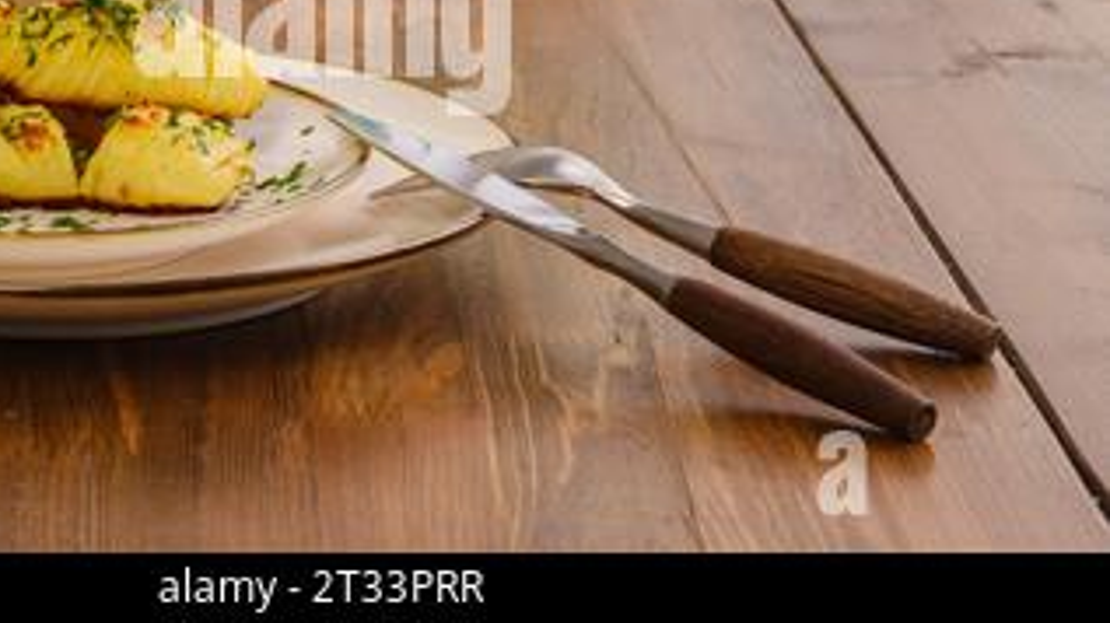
The picture puts the fork at pixel [761, 260] at a depth of 4 ft.
The knife at pixel [677, 292] appears at a camera distance of 4 ft.
Seen from the camera, the plate with green rim at pixel [71, 274] lies at a depth of 4 ft.
Along the camera's viewing axis, the roasted potato at pixel [117, 57] is 4 ft out.
The depth of point [1055, 162] is 5 ft.
Seen from the camera, of point [138, 421] and point [583, 68] the further one is point [583, 68].
The estimated depth of point [474, 264] from the camera is 5 ft.
